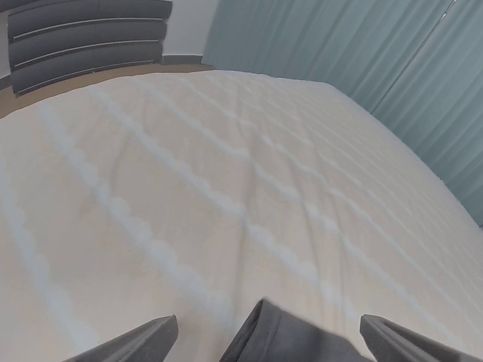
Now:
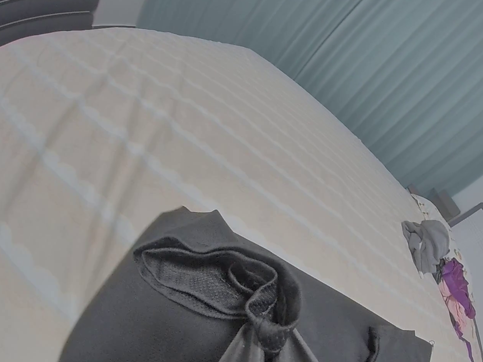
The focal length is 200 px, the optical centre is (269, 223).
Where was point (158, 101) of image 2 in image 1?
[318, 203]
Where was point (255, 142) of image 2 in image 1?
[400, 239]
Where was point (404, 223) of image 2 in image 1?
out of view
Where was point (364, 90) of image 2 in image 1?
[443, 124]
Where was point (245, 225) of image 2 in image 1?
hidden
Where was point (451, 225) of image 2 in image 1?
out of view
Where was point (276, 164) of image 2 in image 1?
[418, 264]
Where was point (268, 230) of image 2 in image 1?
hidden
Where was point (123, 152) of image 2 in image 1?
[322, 302]
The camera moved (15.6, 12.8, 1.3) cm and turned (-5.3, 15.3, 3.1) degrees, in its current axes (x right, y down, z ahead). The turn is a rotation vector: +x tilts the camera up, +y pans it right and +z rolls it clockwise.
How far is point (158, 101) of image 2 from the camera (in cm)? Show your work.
Match in image 1: (318, 203)
Lens distortion: too large to triangulate
Depth ≈ 24.3 cm
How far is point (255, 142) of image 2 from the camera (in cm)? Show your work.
Match in image 1: (400, 239)
Lens distortion: too large to triangulate
Depth ≈ 33.3 cm
